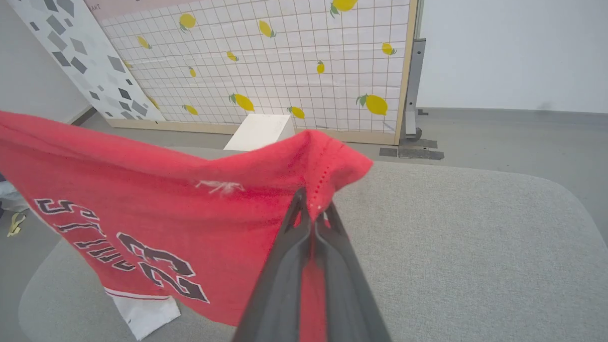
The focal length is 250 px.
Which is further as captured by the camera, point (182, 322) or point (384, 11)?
point (384, 11)

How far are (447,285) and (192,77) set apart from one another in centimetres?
121.0

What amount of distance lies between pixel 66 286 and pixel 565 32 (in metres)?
1.53

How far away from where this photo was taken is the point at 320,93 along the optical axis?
100.0 centimetres

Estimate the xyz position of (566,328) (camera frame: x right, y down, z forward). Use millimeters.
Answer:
(340, 205, 299)

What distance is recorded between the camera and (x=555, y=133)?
928 mm

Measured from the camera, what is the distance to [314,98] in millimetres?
1027

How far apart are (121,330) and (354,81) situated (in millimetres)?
937

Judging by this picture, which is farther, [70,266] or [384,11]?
[384,11]

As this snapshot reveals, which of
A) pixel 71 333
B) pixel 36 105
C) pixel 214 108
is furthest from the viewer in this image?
pixel 36 105

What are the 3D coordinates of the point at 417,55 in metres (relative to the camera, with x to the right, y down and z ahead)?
(0.427, -0.431, 0.923)

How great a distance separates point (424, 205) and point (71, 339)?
0.68 meters

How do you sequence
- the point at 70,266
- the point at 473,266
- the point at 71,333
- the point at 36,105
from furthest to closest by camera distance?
1. the point at 36,105
2. the point at 70,266
3. the point at 71,333
4. the point at 473,266

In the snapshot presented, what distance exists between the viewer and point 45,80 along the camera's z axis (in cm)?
155.4

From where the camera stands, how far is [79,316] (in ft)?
1.41

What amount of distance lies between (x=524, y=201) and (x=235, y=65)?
1.01m

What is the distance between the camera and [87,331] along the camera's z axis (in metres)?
0.41

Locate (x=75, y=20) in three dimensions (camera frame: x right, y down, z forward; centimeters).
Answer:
(-103.4, -67.9, 106.4)

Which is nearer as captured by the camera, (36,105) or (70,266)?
(70,266)

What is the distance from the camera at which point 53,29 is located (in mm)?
1139

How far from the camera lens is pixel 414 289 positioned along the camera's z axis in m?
0.36

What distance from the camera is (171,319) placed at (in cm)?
39.3

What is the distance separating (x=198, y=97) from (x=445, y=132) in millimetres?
1147
